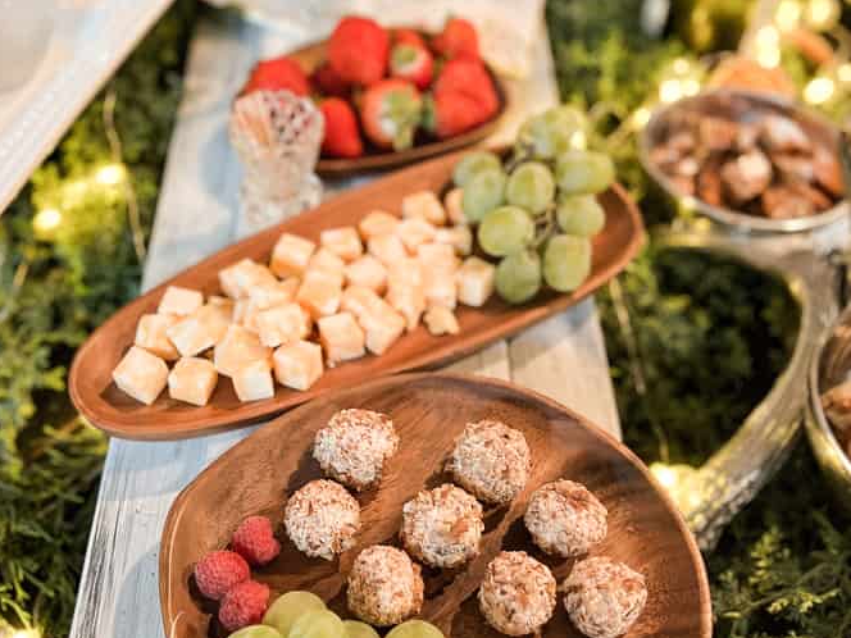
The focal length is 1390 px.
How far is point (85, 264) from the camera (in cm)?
69.9
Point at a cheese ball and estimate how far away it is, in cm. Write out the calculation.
Pixel: (355, 446)
Edges: (324, 470), (390, 420)
Apparent size = sqrt((390 - 324)^2 + (470 - 420)^2) = 83 px
Real size: about 3.1 cm
Depth = focal length * real size / apparent size = 1390 * 3.1 / 83 = 51.9 cm
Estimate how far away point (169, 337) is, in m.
0.574
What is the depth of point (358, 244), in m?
0.621
